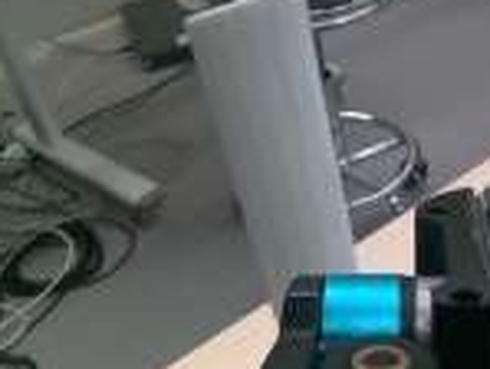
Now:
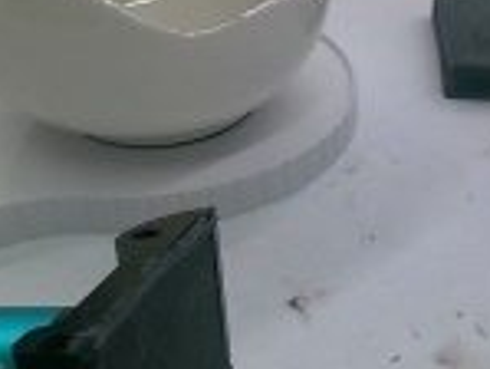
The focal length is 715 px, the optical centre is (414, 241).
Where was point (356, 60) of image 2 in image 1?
out of view
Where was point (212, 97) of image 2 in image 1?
out of view
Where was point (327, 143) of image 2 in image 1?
out of view
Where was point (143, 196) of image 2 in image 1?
out of view
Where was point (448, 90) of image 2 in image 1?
out of view
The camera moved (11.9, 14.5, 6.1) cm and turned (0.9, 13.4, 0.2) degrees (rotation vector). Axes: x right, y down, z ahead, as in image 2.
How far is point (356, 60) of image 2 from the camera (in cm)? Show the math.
In image 1: out of view, so can't triangulate
Depth by eye ≈ 36.5 cm
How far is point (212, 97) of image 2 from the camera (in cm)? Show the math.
In image 1: out of view, so can't triangulate
Depth by eye ≈ 23.4 cm
